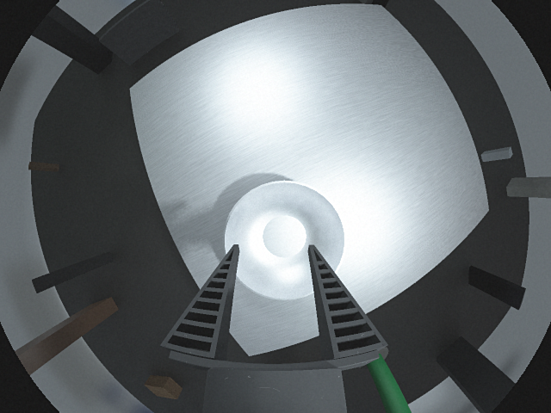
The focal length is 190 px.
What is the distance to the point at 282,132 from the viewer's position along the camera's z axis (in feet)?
1.017

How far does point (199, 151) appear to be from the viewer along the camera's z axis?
1.037ft

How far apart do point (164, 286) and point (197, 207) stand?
1398 mm

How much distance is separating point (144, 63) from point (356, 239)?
2299 millimetres

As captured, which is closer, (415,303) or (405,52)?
(405,52)

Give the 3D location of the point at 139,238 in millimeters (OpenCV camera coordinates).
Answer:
(-1134, 270, 1251)

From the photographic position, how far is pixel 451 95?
0.284 metres

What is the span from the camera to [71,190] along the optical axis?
1.264m

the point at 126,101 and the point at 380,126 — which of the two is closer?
the point at 380,126

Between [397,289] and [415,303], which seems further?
[415,303]

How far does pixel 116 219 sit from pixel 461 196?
214.0 cm

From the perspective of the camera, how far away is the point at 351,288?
323mm

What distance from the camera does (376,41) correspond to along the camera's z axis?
0.286 m

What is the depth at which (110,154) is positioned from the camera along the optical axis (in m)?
1.219

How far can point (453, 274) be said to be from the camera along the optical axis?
1.188 meters

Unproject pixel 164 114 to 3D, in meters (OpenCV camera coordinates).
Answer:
(-0.238, -0.198, 0.313)

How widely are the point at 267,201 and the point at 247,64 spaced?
11.31 inches
